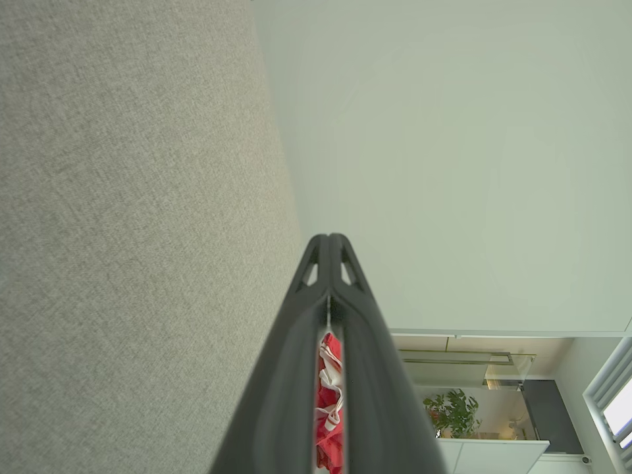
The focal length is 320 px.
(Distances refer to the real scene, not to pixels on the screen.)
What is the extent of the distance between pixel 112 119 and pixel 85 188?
4.3 cm

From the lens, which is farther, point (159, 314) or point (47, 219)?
point (159, 314)

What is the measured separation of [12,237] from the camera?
12.8 centimetres

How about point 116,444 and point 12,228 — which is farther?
point 116,444

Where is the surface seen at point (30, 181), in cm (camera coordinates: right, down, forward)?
(-12.1, -2.4, 13.4)

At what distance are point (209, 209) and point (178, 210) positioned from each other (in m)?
0.044

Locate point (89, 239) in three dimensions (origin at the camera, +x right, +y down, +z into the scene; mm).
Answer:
(-113, 1, 161)

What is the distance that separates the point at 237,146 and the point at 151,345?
20.0 cm

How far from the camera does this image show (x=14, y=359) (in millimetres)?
130

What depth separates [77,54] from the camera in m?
0.150

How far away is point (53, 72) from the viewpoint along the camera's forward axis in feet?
0.459

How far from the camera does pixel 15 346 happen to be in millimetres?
130

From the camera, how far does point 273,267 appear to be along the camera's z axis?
0.428m

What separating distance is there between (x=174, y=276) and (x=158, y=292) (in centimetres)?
1.9

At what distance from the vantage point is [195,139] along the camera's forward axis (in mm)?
246

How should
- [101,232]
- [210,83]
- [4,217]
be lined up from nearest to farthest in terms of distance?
[4,217], [101,232], [210,83]

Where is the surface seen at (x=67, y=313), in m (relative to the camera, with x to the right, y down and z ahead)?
(-0.117, 0.036, 0.151)

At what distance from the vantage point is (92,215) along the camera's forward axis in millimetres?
162

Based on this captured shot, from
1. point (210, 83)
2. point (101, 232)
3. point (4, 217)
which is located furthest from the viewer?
point (210, 83)

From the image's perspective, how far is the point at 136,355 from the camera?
0.619 ft

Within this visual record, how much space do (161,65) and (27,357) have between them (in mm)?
181
